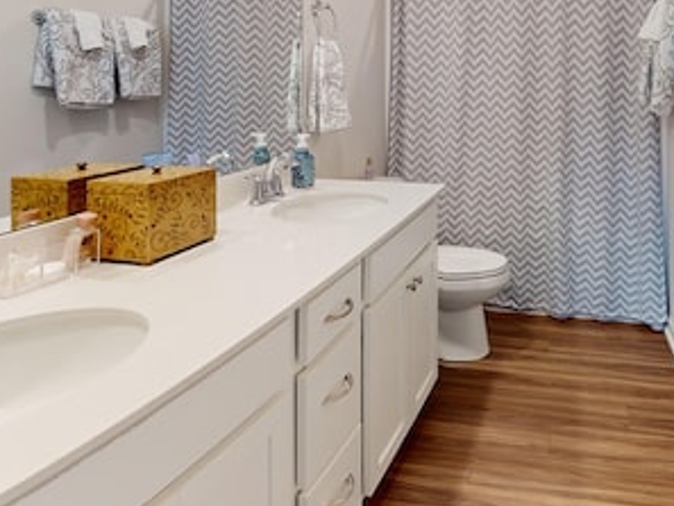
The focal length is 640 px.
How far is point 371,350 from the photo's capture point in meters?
1.63

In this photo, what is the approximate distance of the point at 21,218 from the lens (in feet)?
4.45

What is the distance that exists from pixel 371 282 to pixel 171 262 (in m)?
0.47

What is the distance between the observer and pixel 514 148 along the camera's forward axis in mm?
3190

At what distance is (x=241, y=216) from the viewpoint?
1.90 metres

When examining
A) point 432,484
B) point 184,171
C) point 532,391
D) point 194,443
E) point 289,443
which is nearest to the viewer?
point 194,443

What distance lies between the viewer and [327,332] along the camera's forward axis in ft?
4.45

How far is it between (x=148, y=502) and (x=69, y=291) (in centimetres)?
52

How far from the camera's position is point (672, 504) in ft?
5.50

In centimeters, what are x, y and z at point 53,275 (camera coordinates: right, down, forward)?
(-51, 4, 133)

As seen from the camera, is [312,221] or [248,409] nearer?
[248,409]

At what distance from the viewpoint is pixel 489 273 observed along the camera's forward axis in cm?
257

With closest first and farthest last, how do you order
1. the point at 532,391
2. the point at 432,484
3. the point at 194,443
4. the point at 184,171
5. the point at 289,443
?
the point at 194,443 < the point at 289,443 < the point at 184,171 < the point at 432,484 < the point at 532,391

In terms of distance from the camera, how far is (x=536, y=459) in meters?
1.98

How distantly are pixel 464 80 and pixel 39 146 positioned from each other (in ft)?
7.57

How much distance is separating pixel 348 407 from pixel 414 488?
55cm

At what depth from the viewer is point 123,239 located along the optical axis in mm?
1401

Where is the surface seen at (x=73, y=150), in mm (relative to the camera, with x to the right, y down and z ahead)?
(-542, -222, 1488)

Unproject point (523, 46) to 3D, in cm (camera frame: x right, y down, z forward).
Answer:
(95, -105, 309)

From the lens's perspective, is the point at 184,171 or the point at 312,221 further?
the point at 312,221

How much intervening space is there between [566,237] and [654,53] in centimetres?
111

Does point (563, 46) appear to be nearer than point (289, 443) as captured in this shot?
No

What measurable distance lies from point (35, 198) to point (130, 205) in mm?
172
